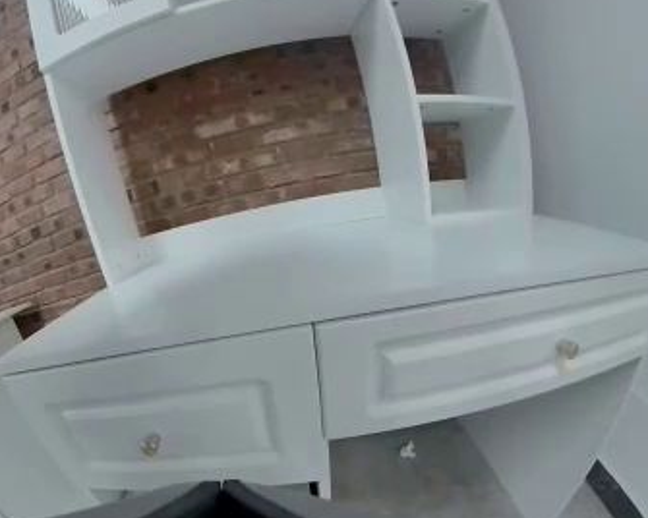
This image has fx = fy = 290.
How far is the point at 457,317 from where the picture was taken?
Approximately 29.6 cm

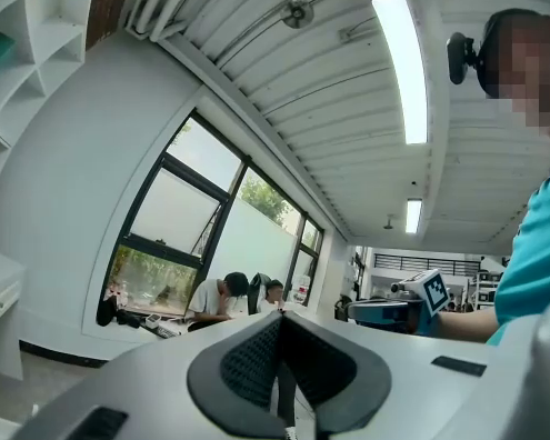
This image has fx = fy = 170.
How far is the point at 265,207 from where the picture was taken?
Approximately 258.8 cm

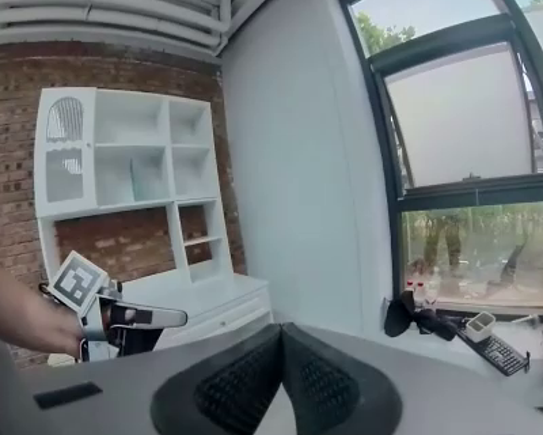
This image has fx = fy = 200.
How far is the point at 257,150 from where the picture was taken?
Approximately 145.2 cm

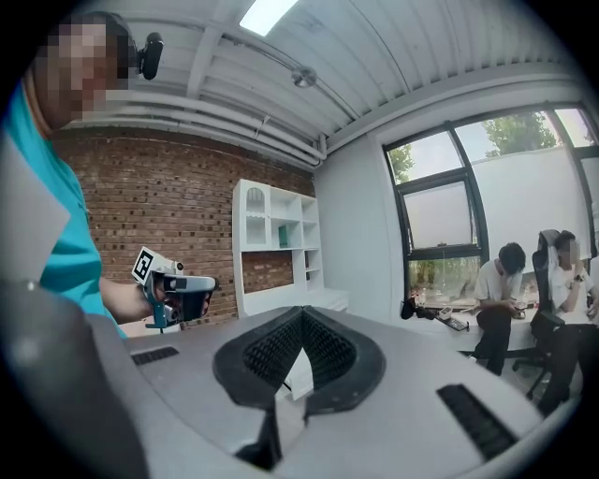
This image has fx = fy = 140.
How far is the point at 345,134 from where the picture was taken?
Approximately 168.2 cm

